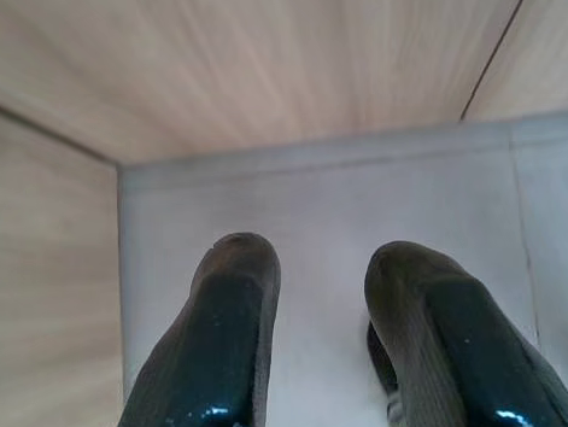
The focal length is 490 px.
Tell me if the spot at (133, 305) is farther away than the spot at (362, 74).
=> yes
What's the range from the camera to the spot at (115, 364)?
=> 66.6 cm
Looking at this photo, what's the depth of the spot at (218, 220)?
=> 70.7 cm
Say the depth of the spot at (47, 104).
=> 47.5 cm
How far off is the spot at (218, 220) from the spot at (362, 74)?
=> 32.6 cm
